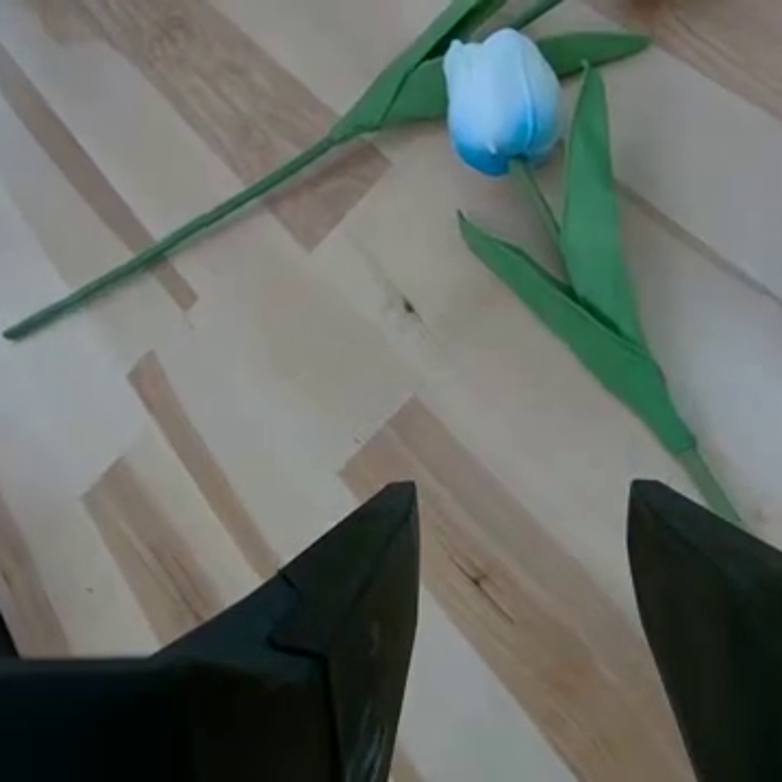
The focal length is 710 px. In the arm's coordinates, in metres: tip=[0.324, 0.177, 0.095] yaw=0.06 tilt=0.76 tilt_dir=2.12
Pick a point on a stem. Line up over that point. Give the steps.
Stem: at (216, 216)
Going straight down, the gripper lands at: (645, 552)
Error right in the picture: about -0.160 m
Error up in the picture: about 0.138 m
Picture right, in the arm's axes = (cos(yaw), sin(yaw)) = (cos(0.06), sin(0.06)) = (0.998, 0.060)
Picture up, in the arm's axes = (-sin(yaw), cos(yaw)) = (-0.060, 0.998)
Move = error right * picture right + error up * picture up = -0.160 * (0.998, 0.060) + 0.138 * (-0.060, 0.998) = (-0.168, 0.128) m
Target = tip + move = (0.324, 0.177) + (-0.168, 0.128) = (0.156, 0.305) m
Length of the move = sqrt((-0.168)^2 + 0.128^2) = 0.211 m
Lined up to begin with (within 0.02 m)? 0.211 >= 0.02, so no
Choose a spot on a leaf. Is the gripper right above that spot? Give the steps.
Leaf: at (591, 246)
Going straight down, the gripper lands at: (645, 552)
Error right in the picture: about -0.006 m
Error up in the picture: about 0.087 m
Picture right, in the arm's axes = (cos(yaw), sin(yaw)) = (cos(0.06), sin(0.06)) = (0.998, 0.060)
Picture up, in the arm's axes = (-sin(yaw), cos(yaw)) = (-0.060, 0.998)
Move = error right * picture right + error up * picture up = -0.006 * (0.998, 0.060) + 0.087 * (-0.060, 0.998) = (-0.011, 0.086) m
Target = tip + move = (0.324, 0.177) + (-0.011, 0.086) = (0.313, 0.263) m
Length of the move = sqrt((-0.011)^2 + 0.086^2) = 0.087 m
Lined up (within 0.02 m)? 0.087 >= 0.02, so no
